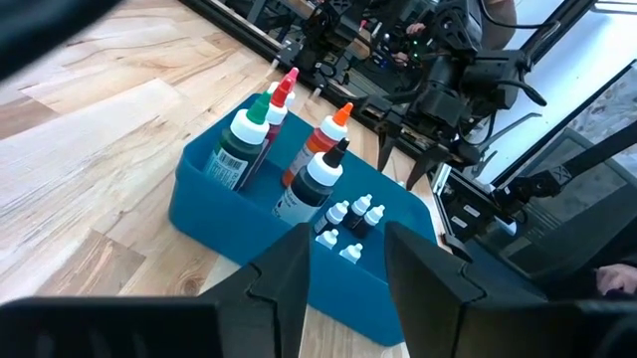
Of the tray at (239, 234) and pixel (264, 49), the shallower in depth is the tray at (239, 234).
